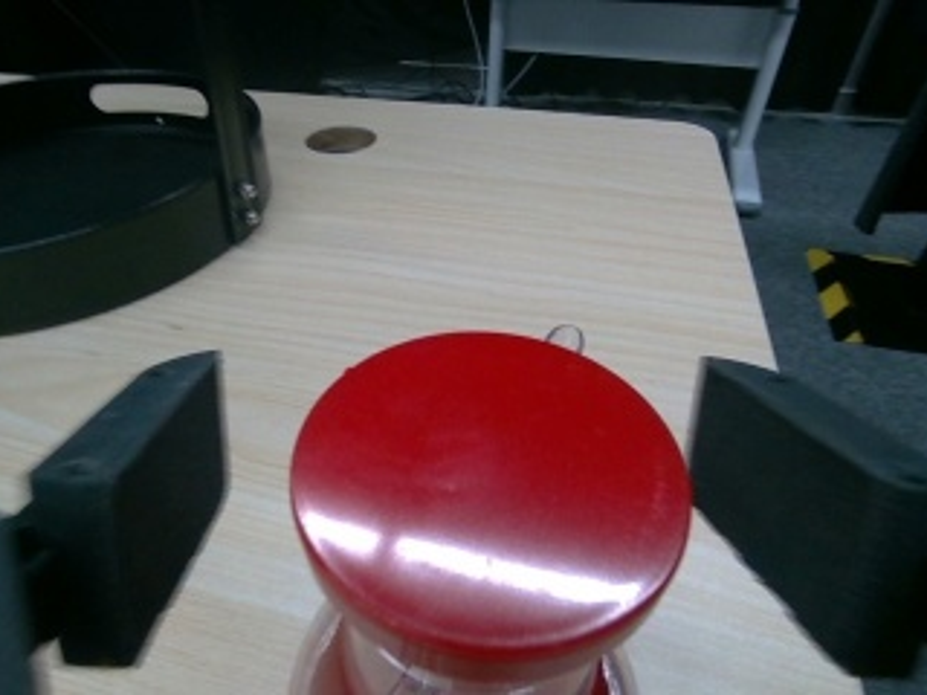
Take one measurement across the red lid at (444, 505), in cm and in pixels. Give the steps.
True size ≈ 3.8 cm
Endpoints: (294, 505), (688, 505)
Size in pixels = 688 - 294 = 394 px
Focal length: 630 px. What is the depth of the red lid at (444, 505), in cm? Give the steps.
Distance = focal length * true size / size in pixels = 630 * 3.8 / 394 = 6.1 cm
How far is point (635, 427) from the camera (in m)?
0.063
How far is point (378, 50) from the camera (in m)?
2.199
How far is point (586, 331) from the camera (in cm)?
27.0
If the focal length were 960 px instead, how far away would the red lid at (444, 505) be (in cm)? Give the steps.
Distance = focal length * true size / size in pixels = 960 * 3.8 / 394 = 9.3 cm
